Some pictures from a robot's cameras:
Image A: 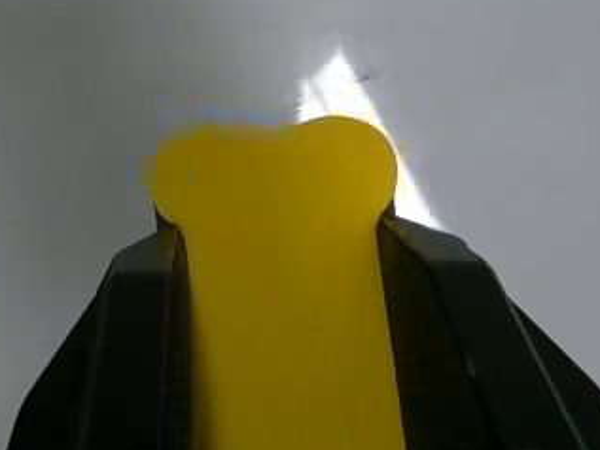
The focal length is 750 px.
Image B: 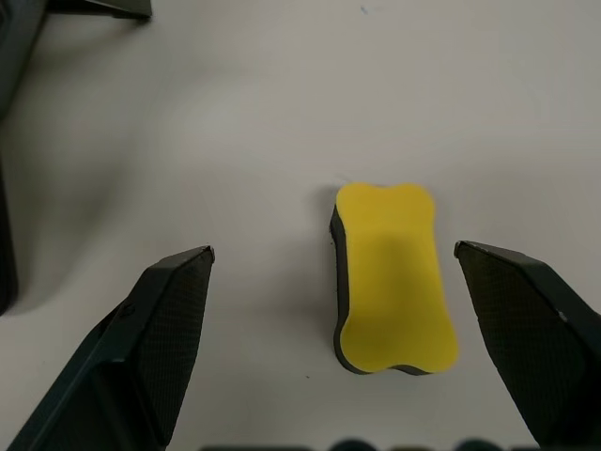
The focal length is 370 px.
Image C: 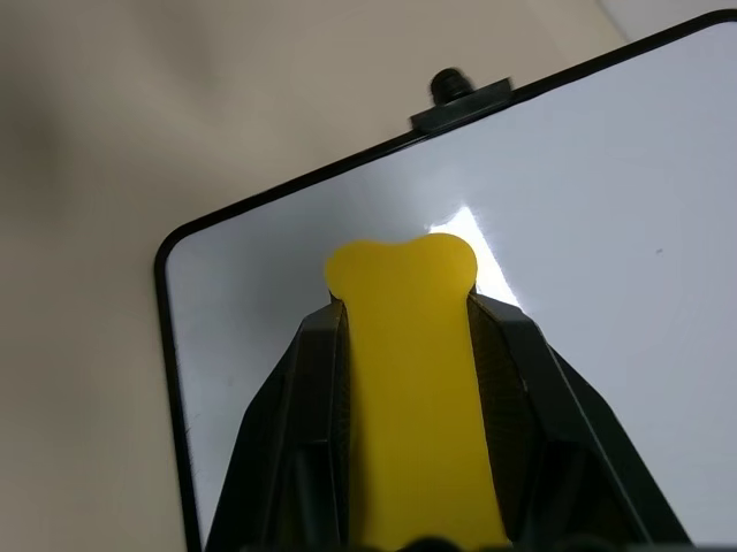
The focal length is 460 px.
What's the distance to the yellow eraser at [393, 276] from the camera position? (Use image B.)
13.4 cm.
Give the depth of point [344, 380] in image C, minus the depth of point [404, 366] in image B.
-4.7 cm.
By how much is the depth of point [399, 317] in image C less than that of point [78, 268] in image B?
4.9 cm.
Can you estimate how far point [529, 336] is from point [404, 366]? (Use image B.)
5.9 cm.
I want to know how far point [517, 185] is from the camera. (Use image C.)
11.5 cm.
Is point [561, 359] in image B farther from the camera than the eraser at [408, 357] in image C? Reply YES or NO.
NO.
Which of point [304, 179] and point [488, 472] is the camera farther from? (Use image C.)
Point [304, 179].
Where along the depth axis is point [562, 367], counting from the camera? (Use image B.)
6.5 cm.
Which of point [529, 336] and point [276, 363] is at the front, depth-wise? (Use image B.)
Point [529, 336].
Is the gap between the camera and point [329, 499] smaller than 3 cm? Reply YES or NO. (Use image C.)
NO.
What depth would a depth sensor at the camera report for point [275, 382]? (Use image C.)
7.4 cm.
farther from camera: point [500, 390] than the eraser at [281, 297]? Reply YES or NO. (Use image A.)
NO.
